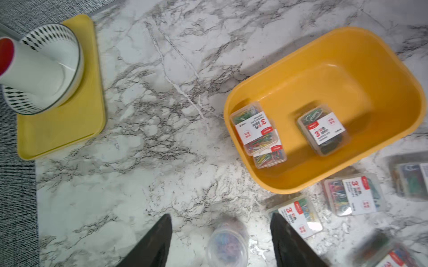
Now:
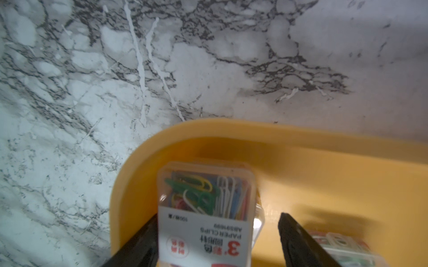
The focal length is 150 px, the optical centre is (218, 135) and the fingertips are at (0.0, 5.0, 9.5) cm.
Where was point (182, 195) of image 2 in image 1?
[238, 119]
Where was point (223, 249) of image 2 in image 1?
[261, 124]
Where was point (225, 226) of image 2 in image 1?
[257, 116]
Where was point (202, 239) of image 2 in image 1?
[253, 125]
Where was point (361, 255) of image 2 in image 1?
[316, 108]
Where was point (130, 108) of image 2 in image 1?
[202, 129]
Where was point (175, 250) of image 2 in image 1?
[247, 136]
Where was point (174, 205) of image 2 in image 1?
[239, 122]
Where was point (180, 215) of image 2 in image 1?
[242, 123]
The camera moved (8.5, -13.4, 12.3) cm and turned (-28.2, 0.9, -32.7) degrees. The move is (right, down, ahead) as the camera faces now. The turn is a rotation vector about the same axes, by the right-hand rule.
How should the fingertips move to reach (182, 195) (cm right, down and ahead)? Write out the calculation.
Same point in image 1: (238, 119)
Lens distortion: small
Without the rotation = (238, 119) rotated by (28.2, -0.9, 32.7) degrees = (268, 54)
Parallax in y = 54 - 195 = -141 px
Pixels from centre = 54 - 135 = -81 px
Depth = (focal length * move down - pixels from centre * move ahead) / parallax = (150 * (-13.4) - (-81) * 12.3) / (-141) = (-2010 - (-996.3)) / (-141) = -1013.7 / (-141) = 7.2 cm
Right of the camera ≈ -1.8 cm
Down from the camera ≈ 2.7 cm
From the fingertips = (right, down, depth) - fingertips = (-1.8, 2.7, 7.2) - (0.0, 5.0, 9.5) = (-1.8, -2.3, -2.3) cm
Is that point where the fingertips would close? no
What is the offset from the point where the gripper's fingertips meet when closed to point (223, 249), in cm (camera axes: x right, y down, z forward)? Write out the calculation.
Same point in image 1: (261, 124)
Lens distortion: small
Without the rotation = (261, 124) rotated by (28.2, -0.9, 32.7) degrees = (285, 75)
Parallax in y = 75 - 249 = -174 px
Pixels from centre = 75 - 135 = -60 px
Depth = (focal length * move down - pixels from centre * move ahead) / parallax = (150 * (-13.4) - (-60) * 12.3) / (-174) = (-2010 - (-738)) / (-174) = -1272 / (-174) = 7.3 cm
Right of the camera ≈ 0.2 cm
Down from the camera ≈ 5.2 cm
From the fingertips = (right, down, depth) - fingertips = (0.2, 5.2, 7.3) - (0.0, 5.0, 9.5) = (0.2, 0.2, -2.2) cm
Is that point where the fingertips would close? yes
